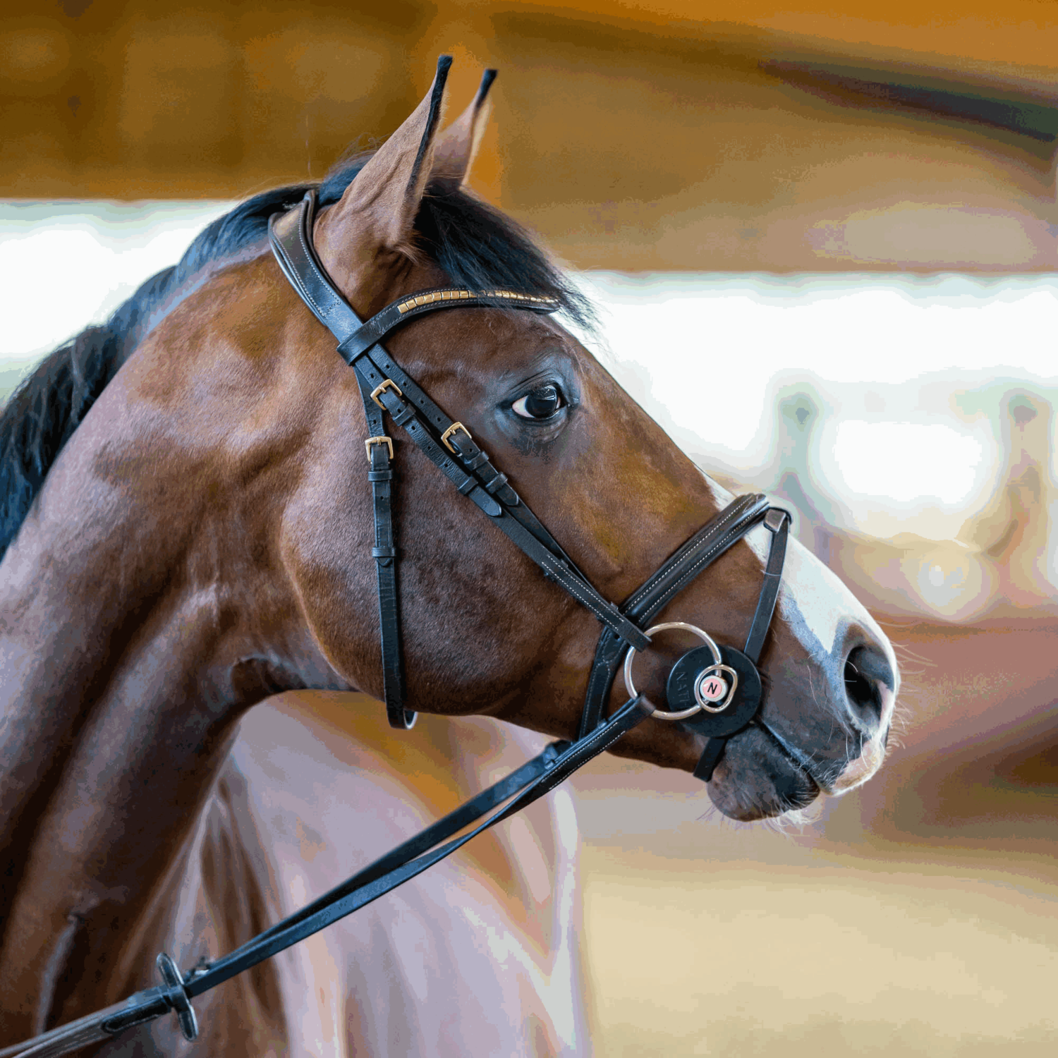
Can I get the width of the bit ring at pixel (715, 659)? Answer in centimeters. Roughly is fine. Say it as you would aloud.
seven centimetres
